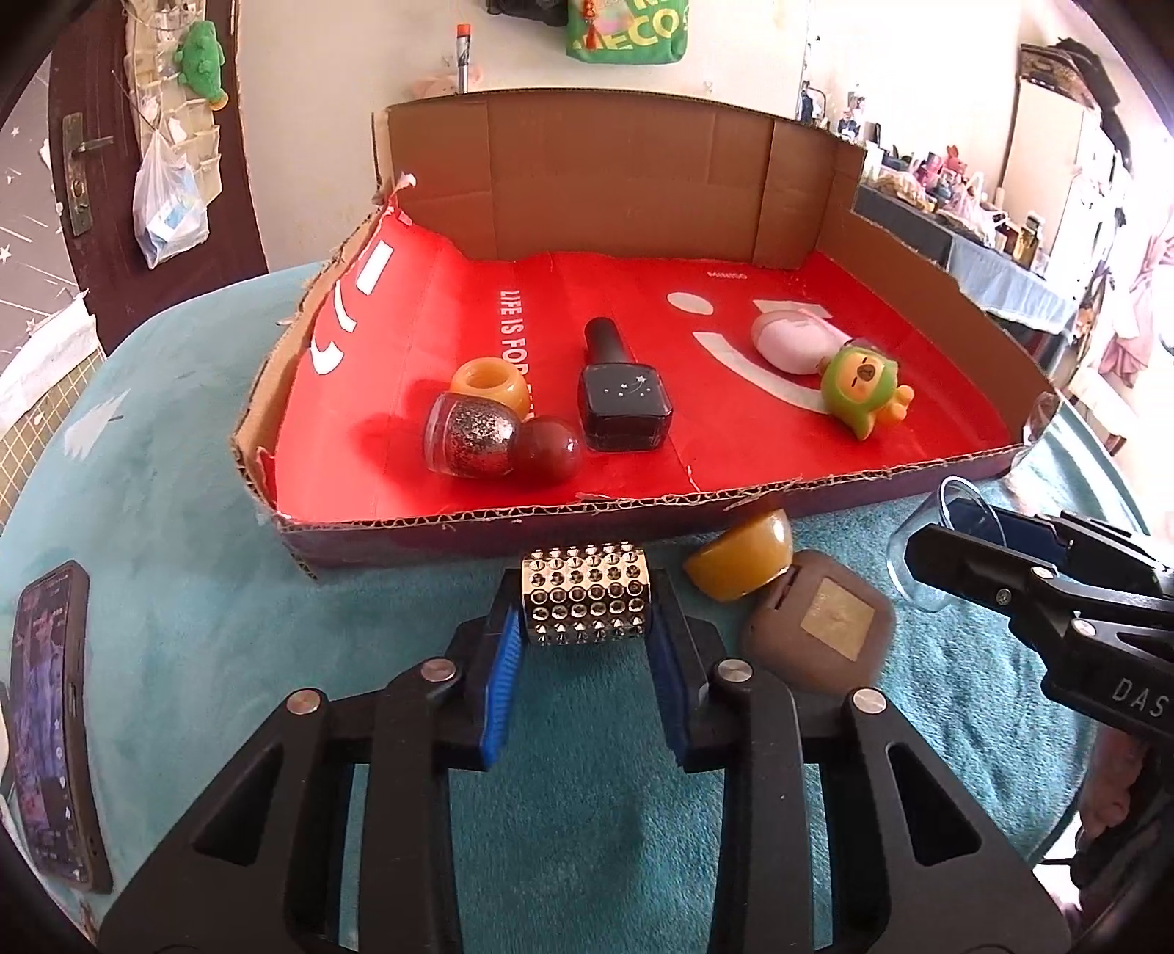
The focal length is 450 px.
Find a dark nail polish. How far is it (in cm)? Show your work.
Location: (624, 401)
Opposite edges: (579, 384), (662, 384)
Span in pixels = 662 - 579 = 83 px
True span ~ 3.4 cm
Distance from the camera = focal length * true span / span in pixels = 450 * 3.4 / 83 = 18.4 cm
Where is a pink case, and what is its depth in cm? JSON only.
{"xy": [797, 342], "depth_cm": 22.0}
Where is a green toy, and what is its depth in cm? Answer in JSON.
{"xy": [863, 382], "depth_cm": 18.4}
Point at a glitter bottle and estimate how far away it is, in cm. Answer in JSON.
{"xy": [470, 437], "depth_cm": 15.4}
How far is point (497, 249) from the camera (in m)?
0.31
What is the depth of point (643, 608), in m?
0.10
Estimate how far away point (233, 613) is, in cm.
12.3
